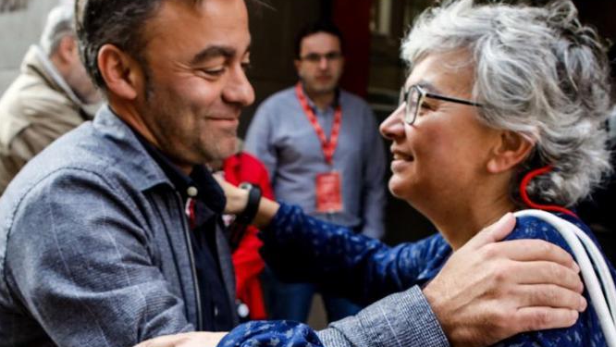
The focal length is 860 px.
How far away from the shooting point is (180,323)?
59.2 inches

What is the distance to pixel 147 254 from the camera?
159 centimetres

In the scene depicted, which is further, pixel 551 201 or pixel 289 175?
pixel 289 175

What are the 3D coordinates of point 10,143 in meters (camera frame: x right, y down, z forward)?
(-1.26, -0.12, 3.61)

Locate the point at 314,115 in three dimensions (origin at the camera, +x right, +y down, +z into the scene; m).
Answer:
(0.04, -0.33, 4.88)

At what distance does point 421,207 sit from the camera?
1.94 metres

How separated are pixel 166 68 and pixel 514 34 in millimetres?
708

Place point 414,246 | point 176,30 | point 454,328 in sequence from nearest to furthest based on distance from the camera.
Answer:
point 454,328 < point 176,30 < point 414,246

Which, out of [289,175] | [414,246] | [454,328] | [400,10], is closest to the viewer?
[454,328]

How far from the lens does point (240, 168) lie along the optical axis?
3967 mm

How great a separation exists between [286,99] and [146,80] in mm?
3154

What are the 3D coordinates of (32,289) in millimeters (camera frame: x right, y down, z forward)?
(-484, 204, 1505)

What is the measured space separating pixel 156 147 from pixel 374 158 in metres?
3.32

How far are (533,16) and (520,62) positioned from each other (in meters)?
0.14

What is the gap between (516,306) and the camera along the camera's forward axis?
1388 millimetres

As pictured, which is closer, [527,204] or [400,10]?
[527,204]

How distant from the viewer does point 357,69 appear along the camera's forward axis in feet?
18.6

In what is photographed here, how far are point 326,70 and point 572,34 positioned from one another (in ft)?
10.1

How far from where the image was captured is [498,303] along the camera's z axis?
1.39 m

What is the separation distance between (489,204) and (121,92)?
800 millimetres

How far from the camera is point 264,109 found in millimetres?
4847

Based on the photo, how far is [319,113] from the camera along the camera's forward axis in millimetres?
4900

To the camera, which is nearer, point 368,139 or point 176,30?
point 176,30
